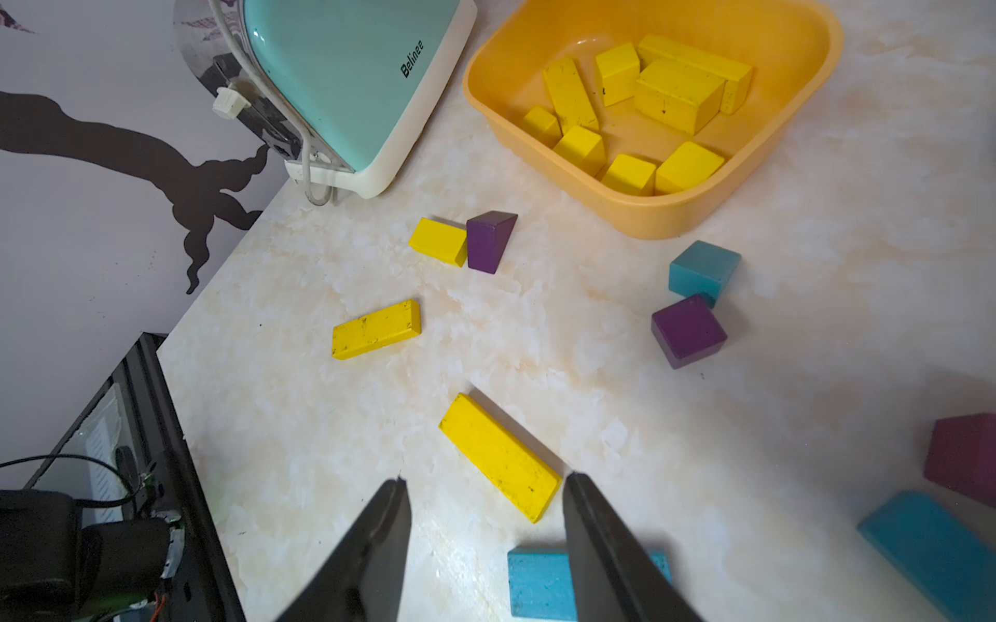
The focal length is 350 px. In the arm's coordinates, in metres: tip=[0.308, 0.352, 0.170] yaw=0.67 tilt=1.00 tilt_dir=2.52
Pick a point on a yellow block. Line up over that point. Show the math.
Yellow block: at (510, 465)
Where the gripper would land: (581, 495)
Error right in the picture ≈ -0.043 m
Error up in the picture ≈ 0.017 m
Picture right, in the arm's axes = (cos(yaw), sin(yaw)) = (cos(0.67), sin(0.67)) = (0.784, 0.621)
Picture up, in the arm's axes = (-sin(yaw), cos(yaw)) = (-0.621, 0.784)
Move = error right × picture right + error up × picture up = -0.043 × (0.784, 0.621) + 0.017 × (-0.621, 0.784) = (-0.044, -0.013) m
Goal = tip + move = (0.308, 0.352) + (-0.044, -0.013) = (0.264, 0.339) m
Distance to move = √((-0.044)² + (-0.013)²) = 0.046 m
Lined up to begin with (within 0.02 m)? 0.046 ≥ 0.02, so no
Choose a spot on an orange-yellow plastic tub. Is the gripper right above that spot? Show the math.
Orange-yellow plastic tub: at (779, 35)
Where the gripper would land: (581, 495)
Error right in the picture ≈ 0.168 m
Error up in the picture ≈ 0.252 m
Picture right, in the arm's axes = (cos(yaw), sin(yaw)) = (cos(0.67), sin(0.67)) = (0.784, 0.621)
Picture up, in the arm's axes = (-sin(yaw), cos(yaw)) = (-0.621, 0.784)
Move = error right × picture right + error up × picture up = 0.168 × (0.784, 0.621) + 0.252 × (-0.621, 0.784) = (-0.025, 0.302) m
Goal = tip + move = (0.308, 0.352) + (-0.025, 0.302) = (0.283, 0.654) m
Distance to move = √((-0.025)² + 0.302²) = 0.303 m
Lined up (within 0.02 m)? 0.303 ≥ 0.02, so no
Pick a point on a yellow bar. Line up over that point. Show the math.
Yellow bar: at (437, 240)
Where the gripper would land: (581, 495)
Error right in the picture ≈ -0.106 m
Error up in the picture ≈ 0.198 m
Picture right, in the arm's axes = (cos(yaw), sin(yaw)) = (cos(0.67), sin(0.67)) = (0.784, 0.621)
Picture up, in the arm's axes = (-sin(yaw), cos(yaw)) = (-0.621, 0.784)
Move = error right × picture right + error up × picture up = -0.106 × (0.784, 0.621) + 0.198 × (-0.621, 0.784) = (-0.206, 0.089) m
Goal = tip + move = (0.308, 0.352) + (-0.206, 0.089) = (0.102, 0.441) m
Distance to move = √((-0.206)² + 0.089²) = 0.224 m
Lined up to begin with (within 0.02 m)? 0.224 ≥ 0.02, so no
